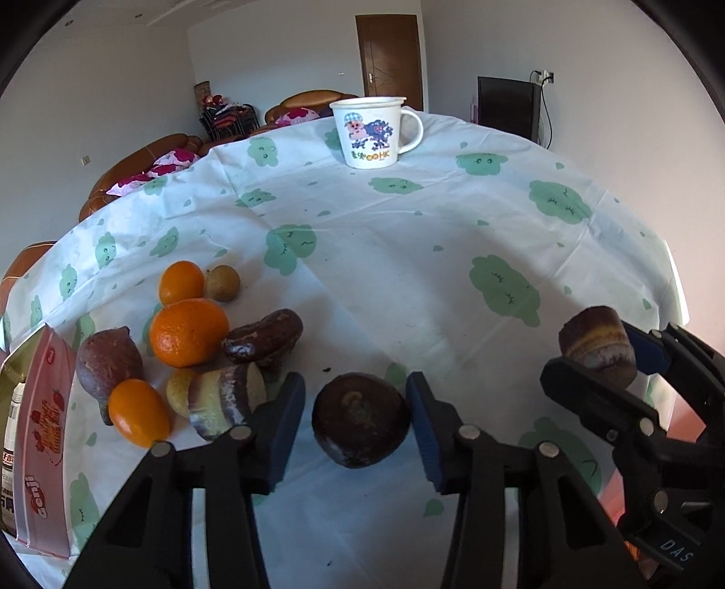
**What's the camera depth reading for the spot at pixel [321, 351]?
a. 5.8 inches b. 0.8 inches c. 3.0 inches d. 1.6 inches**
a

**which is nearer, the spot at pixel [221, 125] or the spot at pixel [464, 272]
a. the spot at pixel [464, 272] b. the spot at pixel [221, 125]**
a

**Camera-wise, the spot at pixel [372, 357] or the spot at pixel [332, 74], which is closer?
a. the spot at pixel [332, 74] b. the spot at pixel [372, 357]**
b

**Find the depth of the spot at pixel [456, 329].
a. 5.8 inches b. 2.8 inches**
a

**camera to the spot at pixel [161, 111] distance pls
a. 27.2 inches b. 87.6 inches c. 48.8 inches**
b

**How much distance lies between the spot at pixel [456, 329] and the spot at pixel [161, 111], point to point?
a. 712.7 inches b. 438.1 inches c. 165.5 inches d. 269.3 inches**
c

